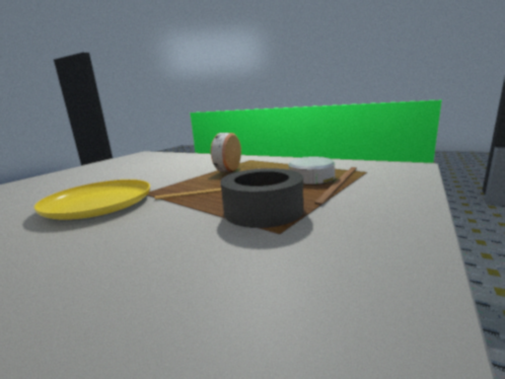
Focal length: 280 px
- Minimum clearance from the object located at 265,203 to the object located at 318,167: 7.1 centimeters
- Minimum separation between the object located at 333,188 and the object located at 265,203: 2.0 centimeters
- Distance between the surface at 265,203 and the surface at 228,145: 28.7 centimeters
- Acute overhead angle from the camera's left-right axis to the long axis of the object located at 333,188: 58 degrees
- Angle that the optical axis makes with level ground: 18 degrees
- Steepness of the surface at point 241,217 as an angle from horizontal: 90 degrees
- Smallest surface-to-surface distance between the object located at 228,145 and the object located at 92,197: 14.0 centimeters
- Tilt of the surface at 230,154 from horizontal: 90 degrees
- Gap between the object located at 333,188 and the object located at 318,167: 0.7 centimeters
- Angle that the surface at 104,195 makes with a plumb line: 89 degrees
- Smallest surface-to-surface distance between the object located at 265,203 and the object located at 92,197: 14.5 centimeters
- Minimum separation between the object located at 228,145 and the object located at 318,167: 13.5 centimeters
